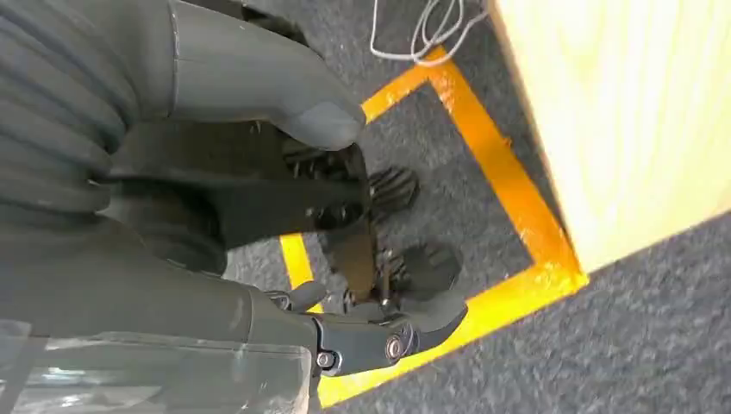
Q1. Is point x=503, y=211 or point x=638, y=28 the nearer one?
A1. point x=638, y=28

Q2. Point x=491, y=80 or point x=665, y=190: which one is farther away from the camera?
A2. point x=491, y=80

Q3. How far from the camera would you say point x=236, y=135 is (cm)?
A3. about 27.6 centimeters

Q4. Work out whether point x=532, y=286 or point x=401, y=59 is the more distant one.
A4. point x=401, y=59

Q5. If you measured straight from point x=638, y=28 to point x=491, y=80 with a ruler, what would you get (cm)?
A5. about 63.3 centimeters

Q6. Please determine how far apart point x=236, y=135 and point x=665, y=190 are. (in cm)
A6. about 40.2 centimeters

